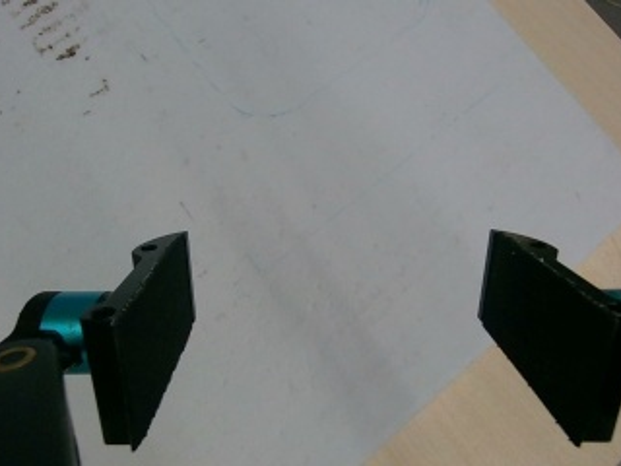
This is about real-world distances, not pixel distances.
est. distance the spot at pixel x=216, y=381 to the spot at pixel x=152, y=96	0.181 m
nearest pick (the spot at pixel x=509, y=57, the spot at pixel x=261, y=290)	the spot at pixel x=261, y=290
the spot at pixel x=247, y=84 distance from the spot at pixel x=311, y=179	0.077 m
